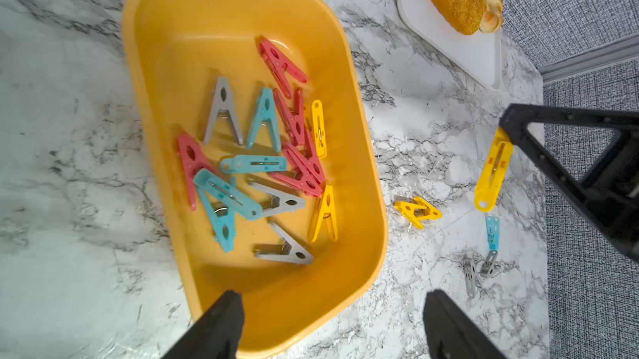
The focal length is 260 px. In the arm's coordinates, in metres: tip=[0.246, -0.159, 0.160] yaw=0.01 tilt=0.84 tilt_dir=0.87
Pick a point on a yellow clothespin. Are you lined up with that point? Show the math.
Yellow clothespin: pixel (325, 209)
Going straight down, the gripper lands at: (225, 243)
Offset right in the picture ≈ 0.094 m
Offset up in the picture ≈ 0.021 m
Picture right, in the arm's axes = (cos(yaw), sin(yaw)) = (cos(0.01), sin(0.01)) = (1.000, 0.010)
Picture up, in the arm's axes = (-sin(yaw), cos(yaw)) = (-0.010, 1.000)
Move = offset right · picture right + offset up · picture up = 0.094 · (1.000, 0.010) + 0.021 · (-0.010, 1.000) = (0.094, 0.022) m
Target = tip + move = (0.246, -0.159) + (0.094, 0.022) = (0.340, -0.137) m
Length of the move = √(0.094² + 0.022²) = 0.097 m
Lined up (within 0.02 m)? 0.097 ≥ 0.02, so no
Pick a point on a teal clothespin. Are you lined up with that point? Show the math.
Teal clothespin: pixel (265, 115)
Going straight down, the gripper lands at: (225, 243)
Offset right in the picture ≈ 0.030 m
Offset up in the picture ≈ 0.101 m
Picture right, in the arm's axes = (cos(yaw), sin(yaw)) = (cos(0.01), sin(0.01)) = (1.000, 0.010)
Picture up, in the arm's axes = (-sin(yaw), cos(yaw)) = (-0.010, 1.000)
Move = offset right · picture right + offset up · picture up = 0.030 · (1.000, 0.010) + 0.101 · (-0.010, 1.000) = (0.029, 0.101) m
Target = tip + move = (0.246, -0.159) + (0.029, 0.101) = (0.275, -0.058) m
Length of the move = √(0.029² + 0.101²) = 0.105 m
Lined up (within 0.02 m)? 0.105 ≥ 0.02, so no
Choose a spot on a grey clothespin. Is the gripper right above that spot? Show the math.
Grey clothespin: pixel (224, 107)
Going straight down, the gripper lands at: (225, 243)
Offset right in the picture ≈ -0.006 m
Offset up in the picture ≈ 0.102 m
Picture right, in the arm's axes = (cos(yaw), sin(yaw)) = (cos(0.01), sin(0.01)) = (1.000, 0.010)
Picture up, in the arm's axes = (-sin(yaw), cos(yaw)) = (-0.010, 1.000)
Move = offset right · picture right + offset up · picture up = -0.006 · (1.000, 0.010) + 0.102 · (-0.010, 1.000) = (-0.007, 0.102) m
Target = tip + move = (0.246, -0.159) + (-0.007, 0.102) = (0.239, -0.057) m
Length of the move = √((-0.007)² + 0.102²) = 0.102 m
Lined up (within 0.02 m)? 0.102 ≥ 0.02, so no
